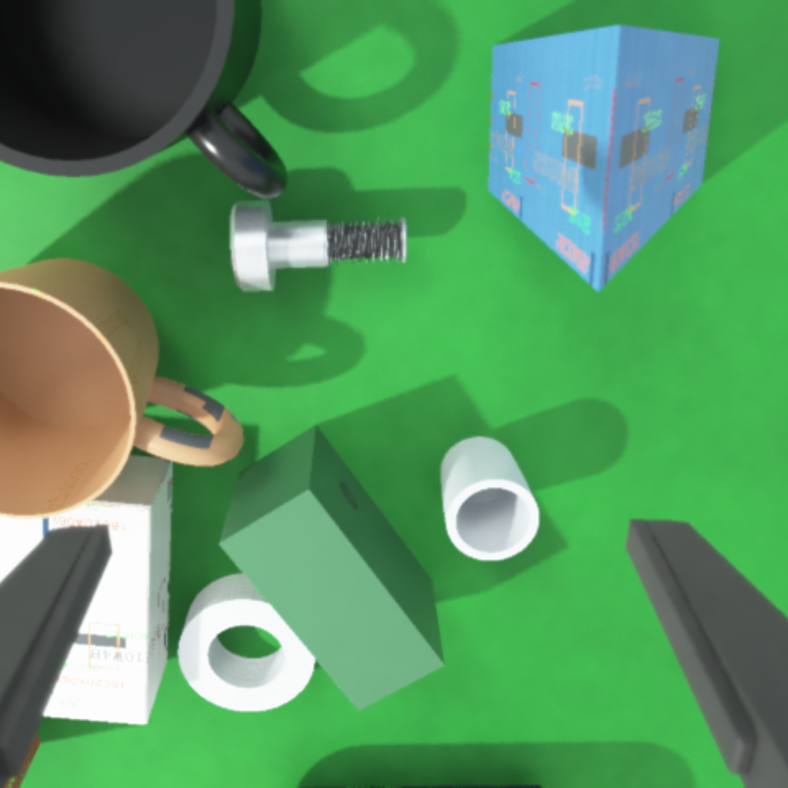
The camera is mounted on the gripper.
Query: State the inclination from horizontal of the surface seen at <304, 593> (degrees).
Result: ~0 deg
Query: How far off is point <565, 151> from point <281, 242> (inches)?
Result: ~4.6 inches
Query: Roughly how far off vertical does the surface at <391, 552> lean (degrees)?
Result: ~0 deg
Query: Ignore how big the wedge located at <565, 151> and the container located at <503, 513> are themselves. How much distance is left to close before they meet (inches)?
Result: ~3.7 inches
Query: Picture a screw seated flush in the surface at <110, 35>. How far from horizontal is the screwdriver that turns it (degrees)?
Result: ~90 deg
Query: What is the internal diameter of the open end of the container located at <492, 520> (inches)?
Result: ~1.0 inches
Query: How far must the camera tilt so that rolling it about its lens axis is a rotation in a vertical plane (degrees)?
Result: ~69 deg
